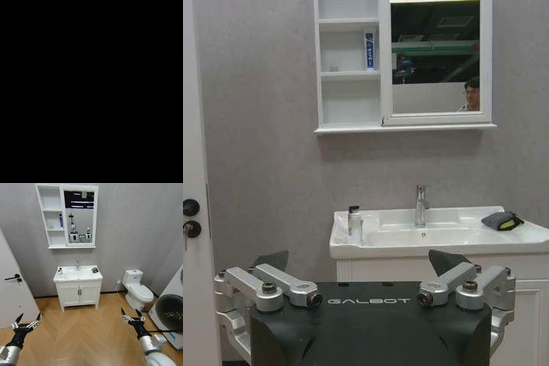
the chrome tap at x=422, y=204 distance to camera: 1.37 m
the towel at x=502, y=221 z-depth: 1.27 m
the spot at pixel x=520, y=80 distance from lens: 1.44 m
